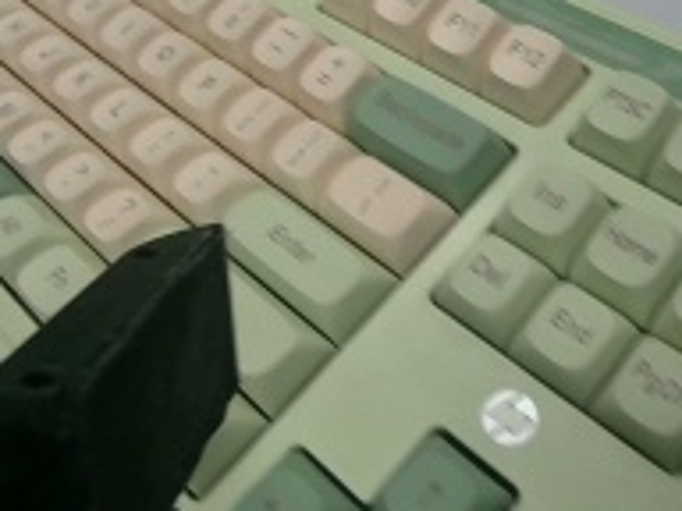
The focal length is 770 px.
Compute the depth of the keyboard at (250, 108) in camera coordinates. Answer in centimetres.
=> Close to 18.9 centimetres.
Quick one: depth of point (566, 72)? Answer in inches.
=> 6.5 inches or so.
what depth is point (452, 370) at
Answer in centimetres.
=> Maybe 14.5 centimetres.
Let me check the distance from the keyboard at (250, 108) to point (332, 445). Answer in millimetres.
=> About 85 millimetres apart.
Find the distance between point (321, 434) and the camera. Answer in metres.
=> Maybe 0.147 metres.
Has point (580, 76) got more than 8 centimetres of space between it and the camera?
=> yes
